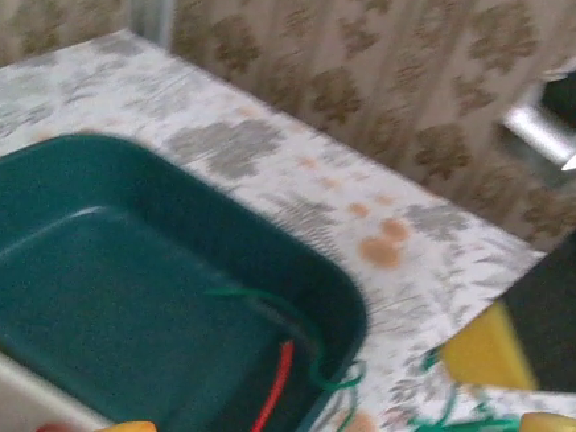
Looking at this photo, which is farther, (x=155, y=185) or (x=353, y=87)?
(x=353, y=87)

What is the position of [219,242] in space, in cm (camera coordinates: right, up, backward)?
(-4.8, -1.9, -37.1)

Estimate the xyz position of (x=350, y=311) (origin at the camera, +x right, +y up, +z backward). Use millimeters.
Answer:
(40, -60, -319)

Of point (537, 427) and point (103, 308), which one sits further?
point (103, 308)

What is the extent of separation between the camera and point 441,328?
0.40 m

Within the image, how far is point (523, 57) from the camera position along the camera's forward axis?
49.8 centimetres

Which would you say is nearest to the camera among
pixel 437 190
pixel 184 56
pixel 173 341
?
pixel 173 341

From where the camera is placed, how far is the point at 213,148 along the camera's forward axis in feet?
1.67

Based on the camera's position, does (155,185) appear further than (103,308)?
Yes

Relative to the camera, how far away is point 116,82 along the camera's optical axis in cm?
55.1

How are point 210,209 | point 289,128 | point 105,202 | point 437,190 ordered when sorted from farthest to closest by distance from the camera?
point 437,190
point 289,128
point 105,202
point 210,209

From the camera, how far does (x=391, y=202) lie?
51.8 centimetres

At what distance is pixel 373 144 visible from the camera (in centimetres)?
62.3

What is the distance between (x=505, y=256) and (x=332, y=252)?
0.624 ft

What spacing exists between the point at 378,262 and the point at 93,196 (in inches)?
9.23

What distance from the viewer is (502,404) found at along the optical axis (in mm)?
360

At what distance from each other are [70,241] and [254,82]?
0.36m

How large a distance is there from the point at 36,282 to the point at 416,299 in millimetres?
283

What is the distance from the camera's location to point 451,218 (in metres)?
0.53

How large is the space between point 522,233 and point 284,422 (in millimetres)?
407

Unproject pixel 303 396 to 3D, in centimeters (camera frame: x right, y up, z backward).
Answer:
(1.0, -11.5, -32.1)

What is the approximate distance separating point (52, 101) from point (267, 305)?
0.29m

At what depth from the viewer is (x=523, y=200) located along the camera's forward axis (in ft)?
1.85
